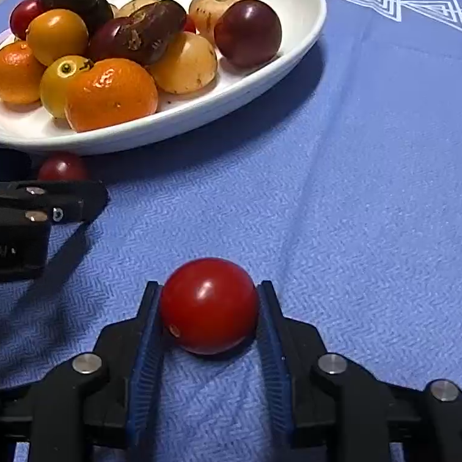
**Question:** is the dark fruit located at 249,28 farther from the camera than the red fruit located at 208,301 or closer? one word please
**Answer:** farther

**Question:** Relative to the photo, should the red fruit located at 208,301 be pushed down or up so it arrives at the dark fruit located at 249,28?
**Answer:** up

**Question:** Does the width of the red fruit located at 208,301 fall short of 1 cm?
**Answer:** no

